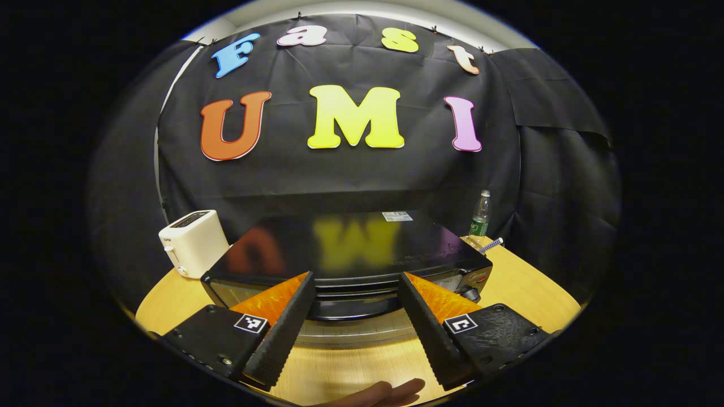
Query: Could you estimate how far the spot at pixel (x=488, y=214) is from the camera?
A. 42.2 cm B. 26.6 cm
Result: A
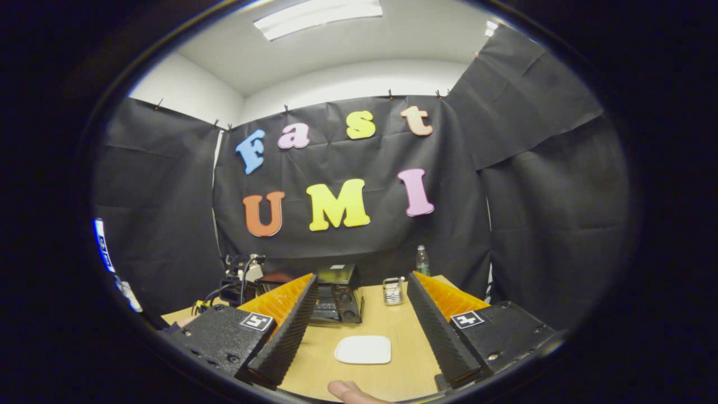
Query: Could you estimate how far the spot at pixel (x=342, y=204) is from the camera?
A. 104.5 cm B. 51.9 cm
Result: A
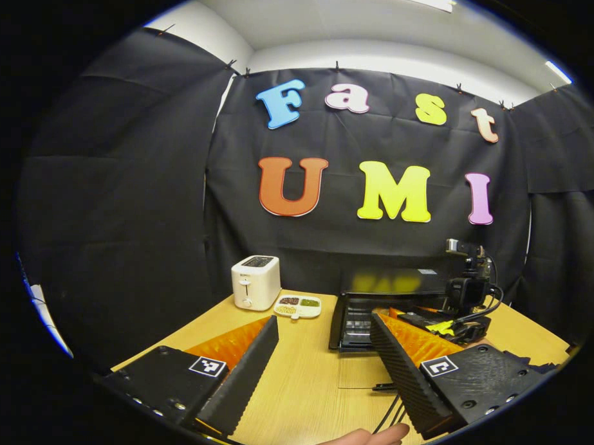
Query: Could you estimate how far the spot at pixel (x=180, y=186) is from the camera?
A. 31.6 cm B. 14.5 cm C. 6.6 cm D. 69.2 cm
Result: D
